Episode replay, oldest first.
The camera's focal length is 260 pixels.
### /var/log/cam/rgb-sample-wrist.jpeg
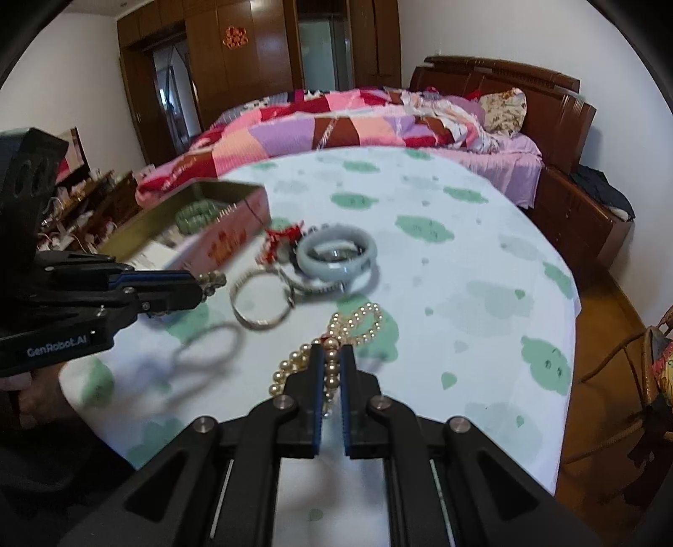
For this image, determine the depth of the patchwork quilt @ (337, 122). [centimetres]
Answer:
Around 88.5 centimeters.
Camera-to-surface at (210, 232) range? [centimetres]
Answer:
Around 23.5 centimeters.
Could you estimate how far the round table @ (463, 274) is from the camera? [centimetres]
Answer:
Around 22.3 centimeters.
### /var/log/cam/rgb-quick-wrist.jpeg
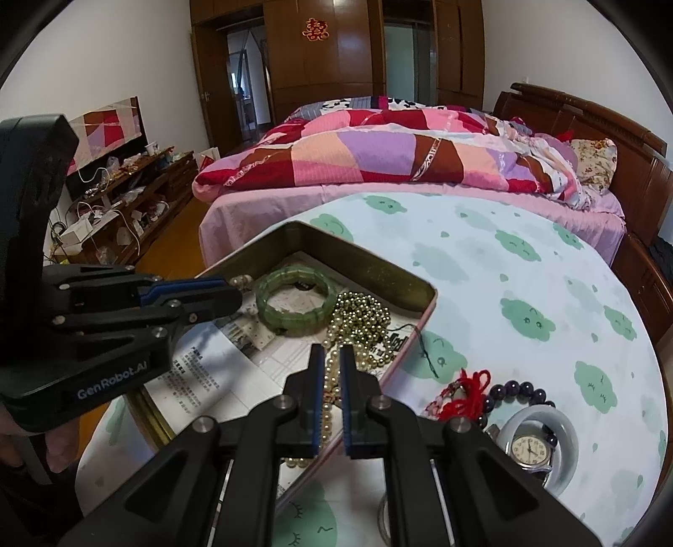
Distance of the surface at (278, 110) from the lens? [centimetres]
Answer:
Around 259.8 centimeters.
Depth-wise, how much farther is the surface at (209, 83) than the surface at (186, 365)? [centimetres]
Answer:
Around 210.4 centimeters.
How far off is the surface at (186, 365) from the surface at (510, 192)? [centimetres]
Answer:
Around 102.3 centimeters.
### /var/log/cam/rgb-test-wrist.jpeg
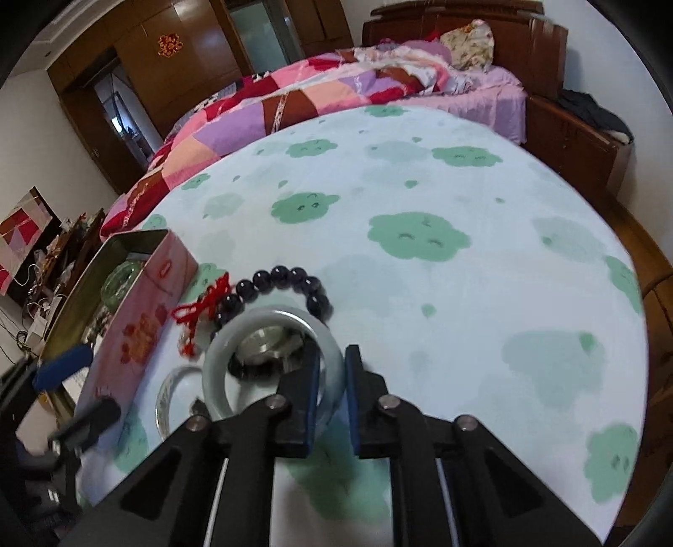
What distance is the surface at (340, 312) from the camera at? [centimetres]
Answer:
Around 15.2 centimeters.
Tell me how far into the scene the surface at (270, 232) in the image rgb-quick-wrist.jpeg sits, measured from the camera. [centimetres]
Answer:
Around 22.0 centimeters.
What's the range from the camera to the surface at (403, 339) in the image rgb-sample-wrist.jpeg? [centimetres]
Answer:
Around 18.4 centimeters.
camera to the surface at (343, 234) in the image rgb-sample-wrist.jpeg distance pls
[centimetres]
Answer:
Around 25.4 centimeters.
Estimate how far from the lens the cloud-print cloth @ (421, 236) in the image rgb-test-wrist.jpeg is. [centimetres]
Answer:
Around 16.6 centimeters.
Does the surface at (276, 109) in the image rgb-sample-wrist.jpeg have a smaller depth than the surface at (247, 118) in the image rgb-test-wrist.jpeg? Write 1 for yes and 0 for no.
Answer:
0
